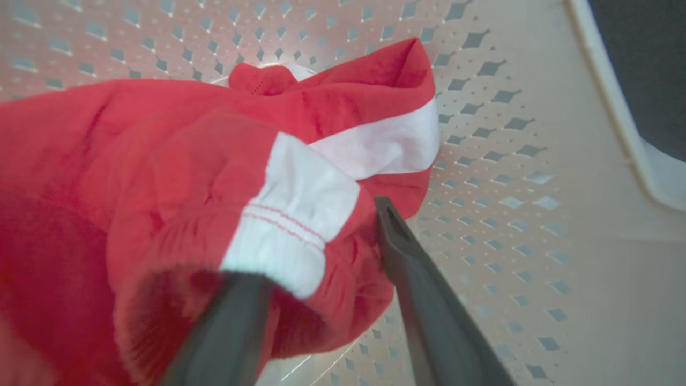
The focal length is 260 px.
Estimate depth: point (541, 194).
0.104 meters
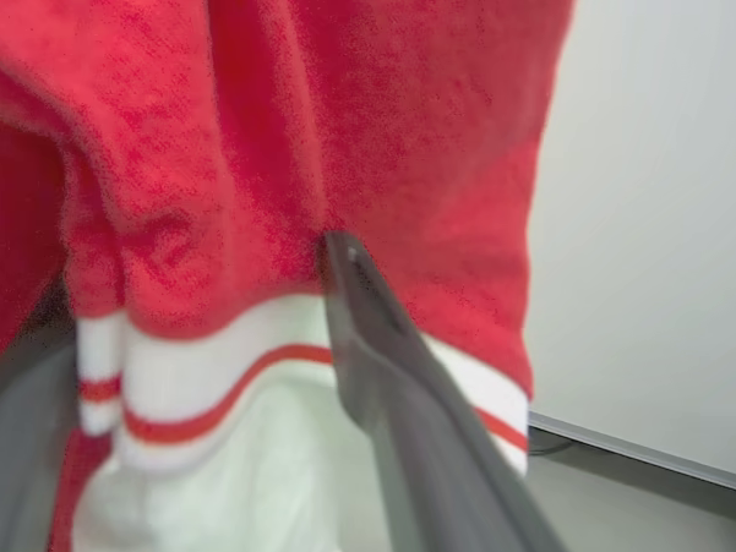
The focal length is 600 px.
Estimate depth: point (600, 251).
0.666 meters
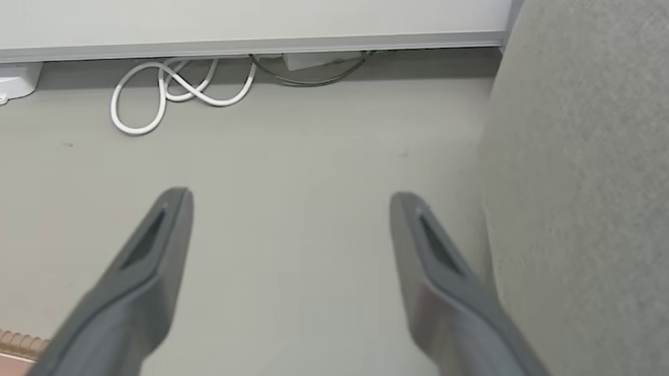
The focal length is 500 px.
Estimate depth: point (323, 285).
0.470 meters
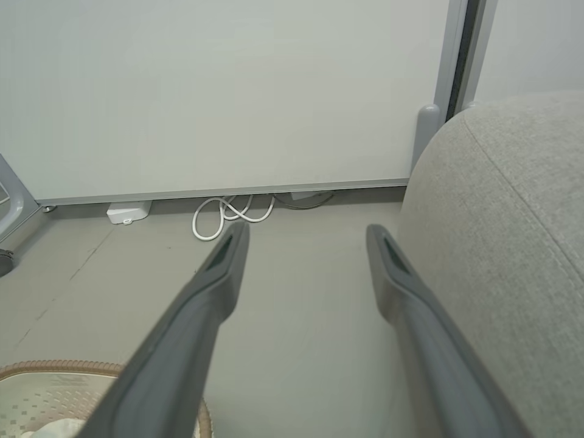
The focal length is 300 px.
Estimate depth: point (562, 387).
0.113 meters
